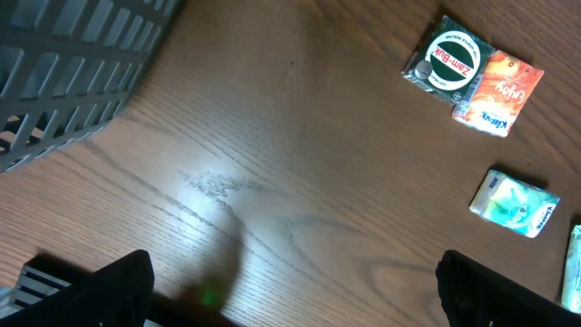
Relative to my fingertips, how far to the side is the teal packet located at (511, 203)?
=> Close to 238 millimeters right.
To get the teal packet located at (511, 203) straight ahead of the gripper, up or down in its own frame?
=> Go down.
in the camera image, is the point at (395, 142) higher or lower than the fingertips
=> In the camera image, the point at (395, 142) appears higher than the fingertips.
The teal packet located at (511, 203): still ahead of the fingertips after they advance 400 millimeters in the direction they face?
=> No.
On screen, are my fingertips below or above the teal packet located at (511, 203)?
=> In the image, the fingertips are below the teal packet located at (511, 203).
